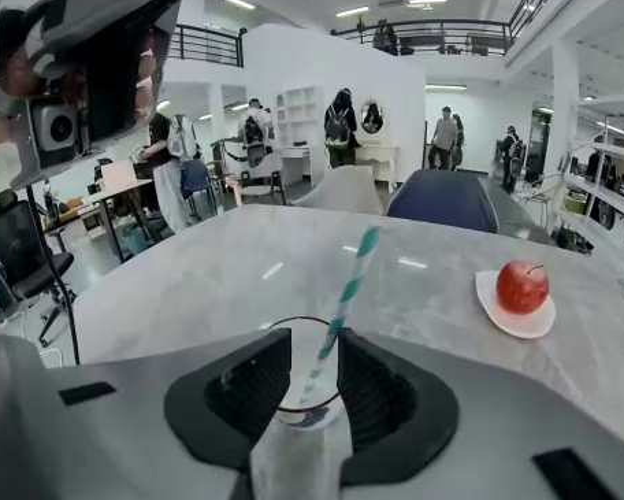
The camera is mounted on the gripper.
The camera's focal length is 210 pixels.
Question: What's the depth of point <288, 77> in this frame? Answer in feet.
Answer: The depth is 10.8 feet.

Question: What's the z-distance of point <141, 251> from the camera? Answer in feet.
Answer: I'd estimate 5.6 feet.

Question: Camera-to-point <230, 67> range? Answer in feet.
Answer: Looks like 11.0 feet.

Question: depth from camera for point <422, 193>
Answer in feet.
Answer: Roughly 2.4 feet.

